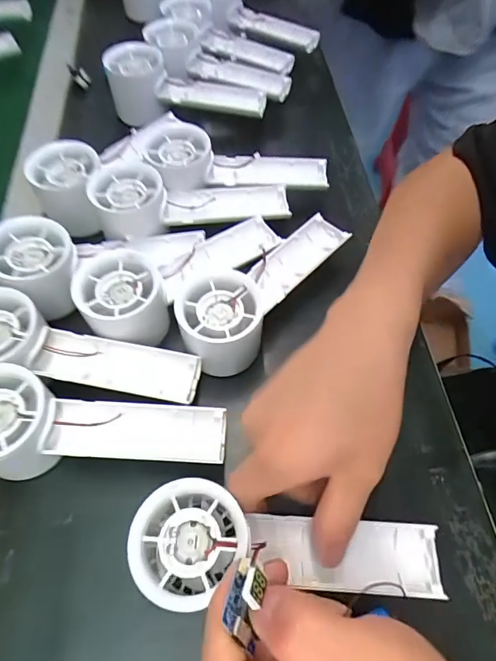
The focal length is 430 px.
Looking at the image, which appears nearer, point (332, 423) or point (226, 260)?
point (332, 423)

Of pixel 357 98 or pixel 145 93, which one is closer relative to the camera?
pixel 145 93

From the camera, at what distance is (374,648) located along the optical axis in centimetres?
15.5

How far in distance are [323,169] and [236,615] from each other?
343 millimetres

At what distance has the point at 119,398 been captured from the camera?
0.871 feet

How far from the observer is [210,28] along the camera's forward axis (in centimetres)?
47.2

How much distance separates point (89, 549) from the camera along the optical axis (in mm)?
254

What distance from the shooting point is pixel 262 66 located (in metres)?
0.45

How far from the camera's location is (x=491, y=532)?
256 mm

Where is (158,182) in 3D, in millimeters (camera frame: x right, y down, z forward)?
(-71, -117, 338)

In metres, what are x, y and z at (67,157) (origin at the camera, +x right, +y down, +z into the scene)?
(-0.149, -0.144, 0.353)

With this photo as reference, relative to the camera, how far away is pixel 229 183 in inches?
14.94

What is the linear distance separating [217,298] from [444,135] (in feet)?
2.36

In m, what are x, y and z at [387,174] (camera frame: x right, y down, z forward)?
(0.526, -0.587, 1.607)

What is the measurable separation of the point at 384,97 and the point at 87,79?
1.901ft

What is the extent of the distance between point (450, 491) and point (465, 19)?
652 millimetres

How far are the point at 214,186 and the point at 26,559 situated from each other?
298mm

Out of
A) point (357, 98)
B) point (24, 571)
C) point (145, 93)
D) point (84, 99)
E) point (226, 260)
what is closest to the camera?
point (24, 571)

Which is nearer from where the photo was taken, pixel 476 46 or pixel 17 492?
pixel 17 492

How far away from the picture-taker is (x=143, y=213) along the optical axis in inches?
12.76

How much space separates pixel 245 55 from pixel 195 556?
485 mm

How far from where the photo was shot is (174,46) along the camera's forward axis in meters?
0.44

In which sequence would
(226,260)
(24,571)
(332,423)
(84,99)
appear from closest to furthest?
(332,423) → (24,571) → (226,260) → (84,99)
